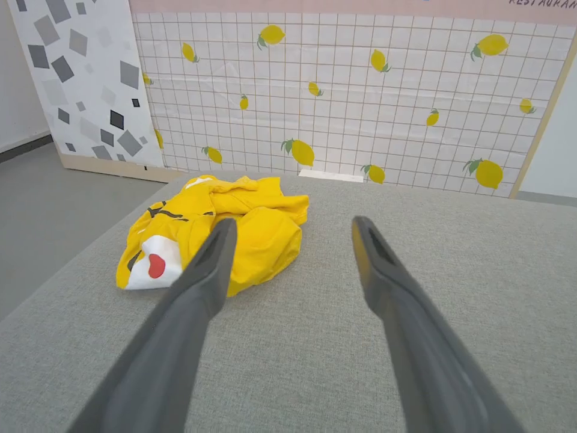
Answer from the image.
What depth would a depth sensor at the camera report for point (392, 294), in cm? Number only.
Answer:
7.7
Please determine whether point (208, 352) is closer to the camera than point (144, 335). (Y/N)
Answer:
N
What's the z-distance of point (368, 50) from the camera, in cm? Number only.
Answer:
78.2
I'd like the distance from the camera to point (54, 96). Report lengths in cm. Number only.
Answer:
108.5
